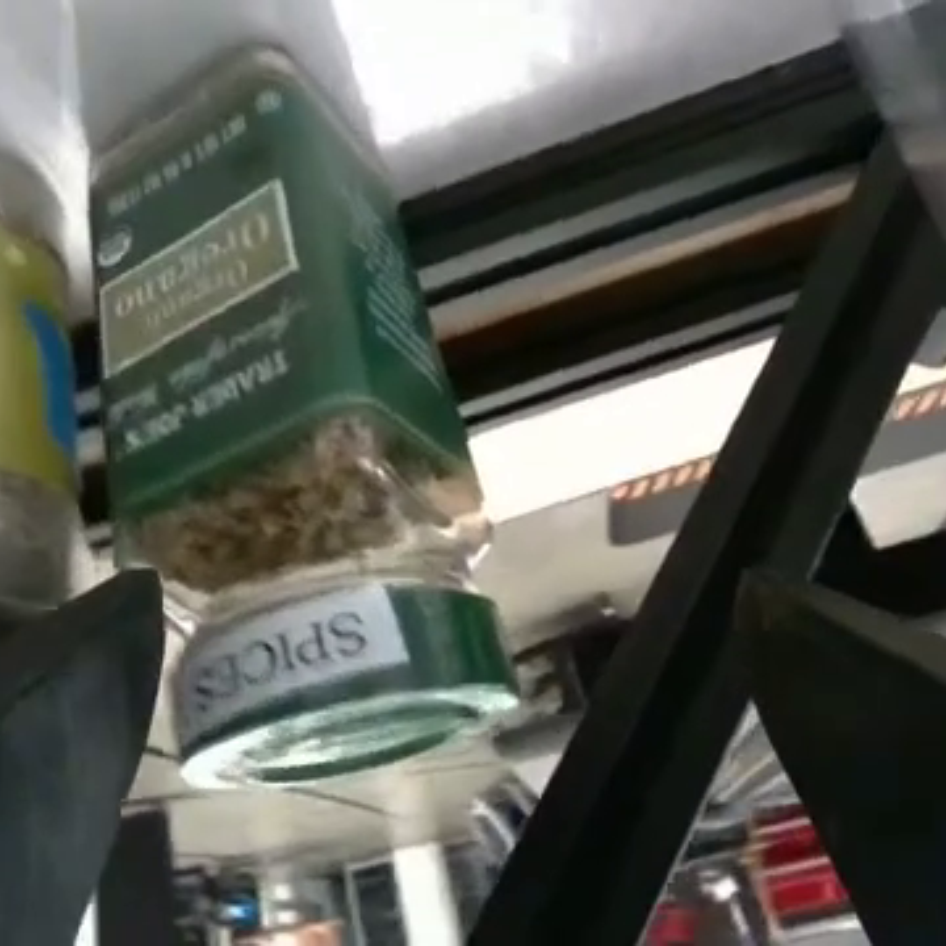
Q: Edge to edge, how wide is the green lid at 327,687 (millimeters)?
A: 43
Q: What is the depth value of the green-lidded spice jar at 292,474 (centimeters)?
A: 10.9
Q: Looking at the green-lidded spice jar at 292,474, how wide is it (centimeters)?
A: 4.8
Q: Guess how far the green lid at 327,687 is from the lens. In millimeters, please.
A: 101
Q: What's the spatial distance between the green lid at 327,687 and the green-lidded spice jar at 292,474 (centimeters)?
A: 2.7
